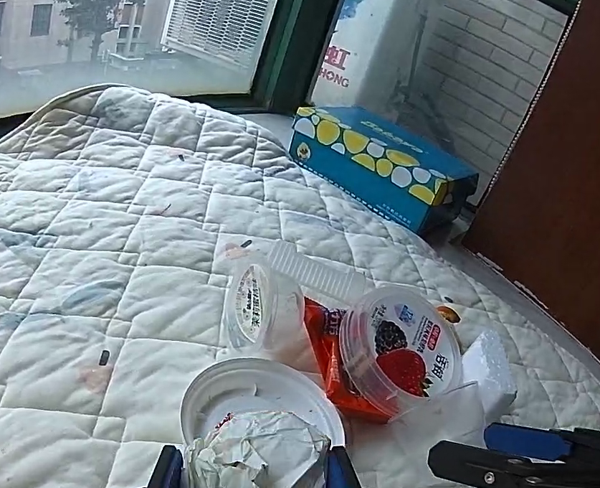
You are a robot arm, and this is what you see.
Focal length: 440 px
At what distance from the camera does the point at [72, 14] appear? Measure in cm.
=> 48.4
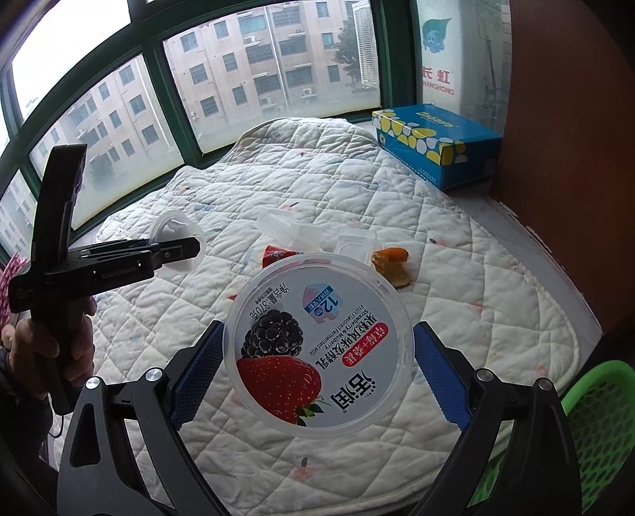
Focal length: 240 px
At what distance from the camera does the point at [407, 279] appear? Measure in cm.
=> 25.1
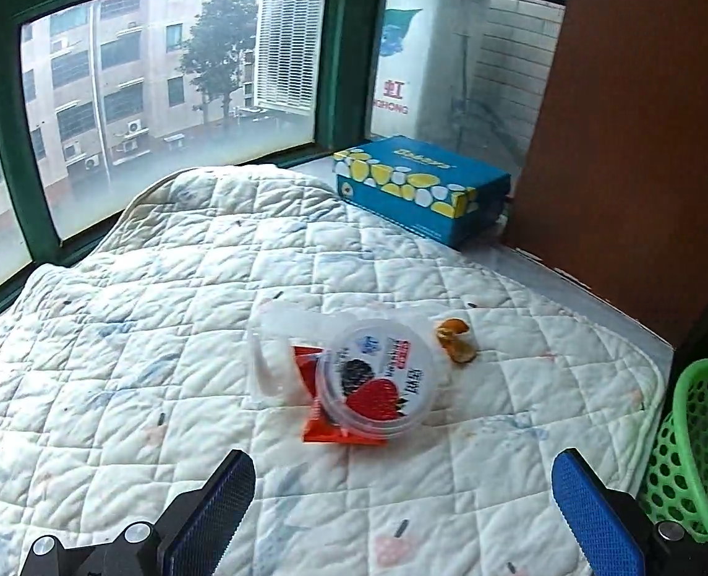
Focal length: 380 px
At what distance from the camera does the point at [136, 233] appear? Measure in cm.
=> 50.6
